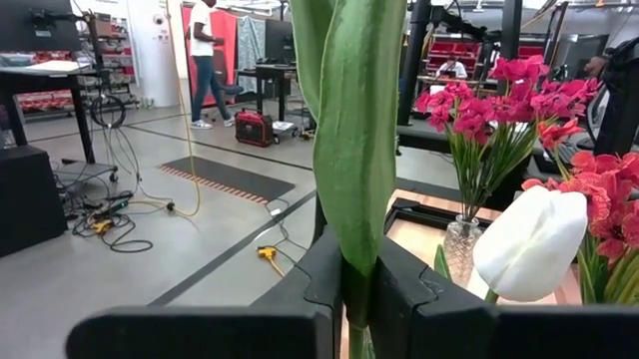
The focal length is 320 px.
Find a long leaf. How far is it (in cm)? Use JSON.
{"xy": [353, 155], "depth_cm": 7.8}
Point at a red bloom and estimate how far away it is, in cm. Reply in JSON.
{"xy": [553, 134], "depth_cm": 24.9}
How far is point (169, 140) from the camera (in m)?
4.09
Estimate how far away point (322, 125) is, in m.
0.08
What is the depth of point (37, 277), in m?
1.73
